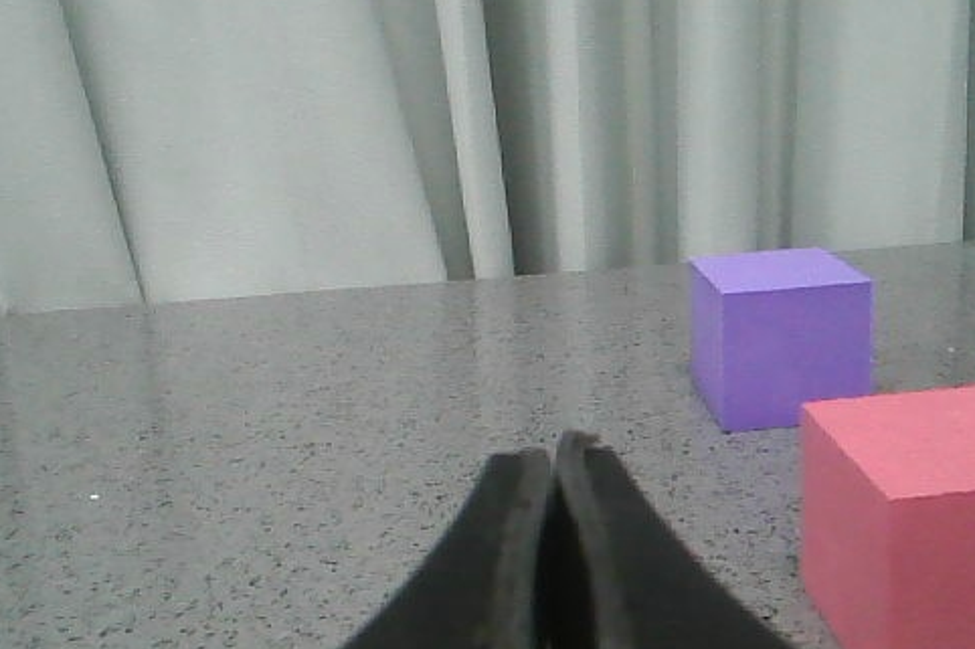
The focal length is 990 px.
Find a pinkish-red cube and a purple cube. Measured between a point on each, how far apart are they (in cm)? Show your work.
Pinkish-red cube: pixel (965, 526), depth ≈ 23.5 cm
Purple cube: pixel (781, 320), depth ≈ 39.5 cm
Difference across the image ≈ 4.3 cm
Depth difference = 39.5 − 23.5 = 16.0 cm
Distance = √(difference across the image² + depth difference²) = √(4.3² + 16.0²) = 16.6 cm
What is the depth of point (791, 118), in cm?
69.2
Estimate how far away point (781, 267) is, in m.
0.422
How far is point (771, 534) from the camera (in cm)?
32.9
